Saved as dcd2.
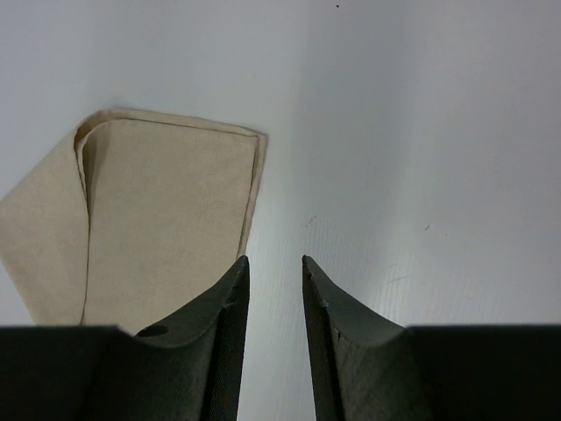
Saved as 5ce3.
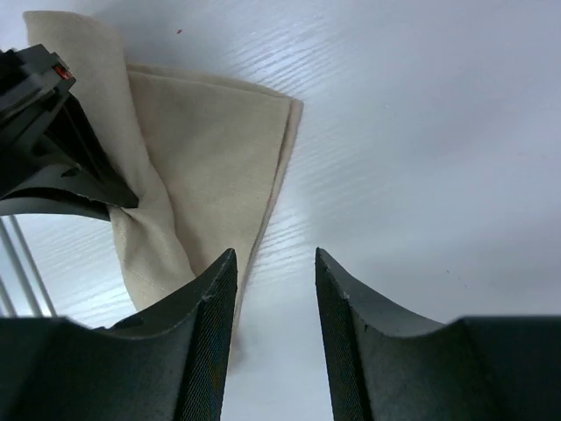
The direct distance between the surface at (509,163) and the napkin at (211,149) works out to 185 millimetres.
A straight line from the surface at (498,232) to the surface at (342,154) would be 104 millimetres long.
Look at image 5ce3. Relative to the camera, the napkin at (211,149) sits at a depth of 239 millimetres.
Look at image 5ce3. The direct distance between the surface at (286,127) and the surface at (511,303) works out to 177 millimetres.
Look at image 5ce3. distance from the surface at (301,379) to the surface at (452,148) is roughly 189 millimetres
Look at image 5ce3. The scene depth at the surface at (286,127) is 224 millimetres.
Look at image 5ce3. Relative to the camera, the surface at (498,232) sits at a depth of 202 millimetres.
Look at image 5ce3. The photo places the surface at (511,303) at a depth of 207 millimetres.
